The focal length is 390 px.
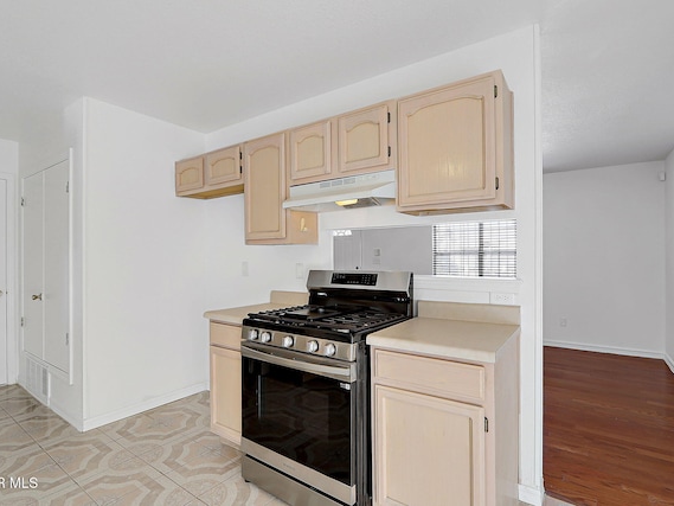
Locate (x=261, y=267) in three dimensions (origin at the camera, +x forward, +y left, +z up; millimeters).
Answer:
(3358, 654, -122)

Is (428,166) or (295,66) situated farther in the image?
(295,66)

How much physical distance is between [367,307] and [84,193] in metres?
2.26

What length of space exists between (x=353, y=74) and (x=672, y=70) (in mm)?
2087

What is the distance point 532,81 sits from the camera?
2079mm

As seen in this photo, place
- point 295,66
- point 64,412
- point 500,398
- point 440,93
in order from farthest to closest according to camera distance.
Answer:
point 64,412, point 295,66, point 440,93, point 500,398

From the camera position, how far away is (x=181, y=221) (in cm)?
356

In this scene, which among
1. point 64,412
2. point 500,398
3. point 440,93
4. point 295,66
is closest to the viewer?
point 500,398

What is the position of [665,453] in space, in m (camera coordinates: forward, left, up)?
(2.63, -2.19, -1.33)

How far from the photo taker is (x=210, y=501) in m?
2.08

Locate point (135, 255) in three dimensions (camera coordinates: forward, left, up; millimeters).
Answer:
(3213, 1664, -20)

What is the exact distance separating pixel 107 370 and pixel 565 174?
5.86 m

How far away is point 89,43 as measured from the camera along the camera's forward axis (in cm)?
219

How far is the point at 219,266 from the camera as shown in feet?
12.1

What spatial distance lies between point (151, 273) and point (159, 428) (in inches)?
48.7

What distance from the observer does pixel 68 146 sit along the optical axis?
10.2 ft

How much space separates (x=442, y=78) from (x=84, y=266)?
282cm

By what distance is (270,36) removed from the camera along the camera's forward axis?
7.06 ft

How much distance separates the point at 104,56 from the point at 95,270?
1.52 metres

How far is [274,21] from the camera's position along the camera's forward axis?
2019 millimetres

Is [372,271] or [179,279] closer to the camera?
[372,271]

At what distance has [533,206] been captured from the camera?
2071mm
